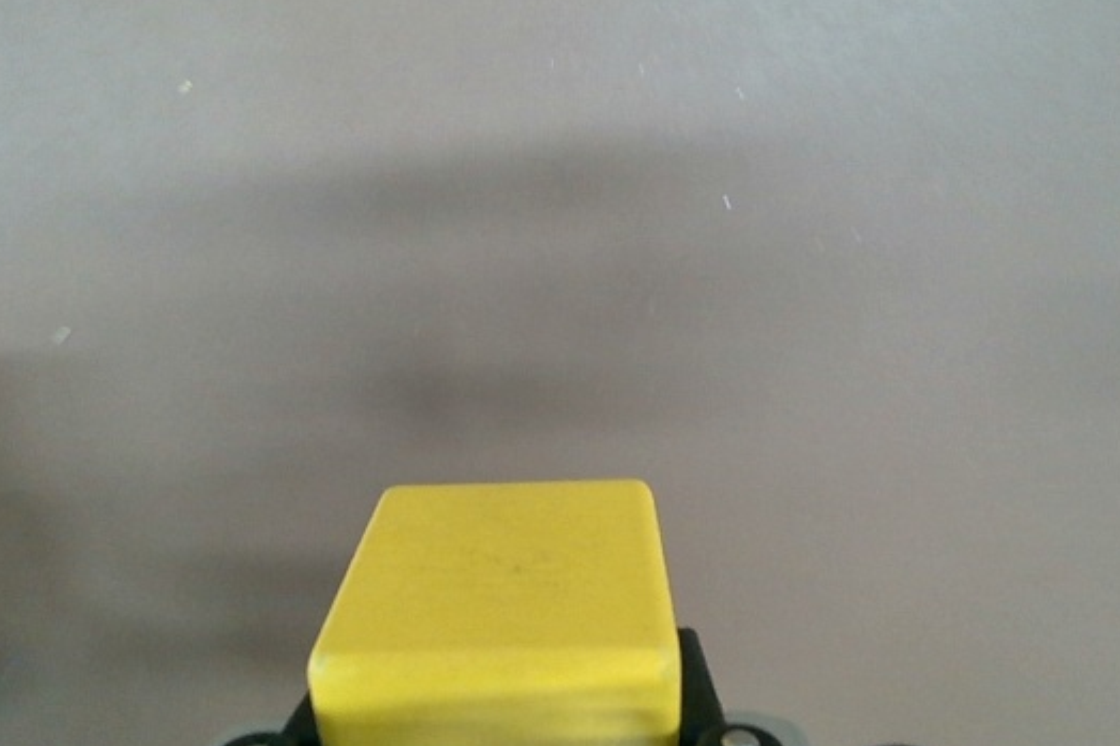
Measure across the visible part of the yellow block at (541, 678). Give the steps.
Physical size ≈ 5.1 cm
Edges: (308, 678), (678, 678)
Size in pixels = 678 - 308 = 370 px
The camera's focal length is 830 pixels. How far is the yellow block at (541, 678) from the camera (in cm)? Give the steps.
Distance from the camera = focal length · physical size / size in pixels = 830 · 5.1 / 370 = 11.4 cm
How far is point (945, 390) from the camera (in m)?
0.376
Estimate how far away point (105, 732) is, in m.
0.520
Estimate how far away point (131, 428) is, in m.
0.444
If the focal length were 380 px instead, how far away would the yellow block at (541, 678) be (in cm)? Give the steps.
Distance from the camera = focal length · physical size / size in pixels = 380 · 5.1 / 370 = 5.2 cm
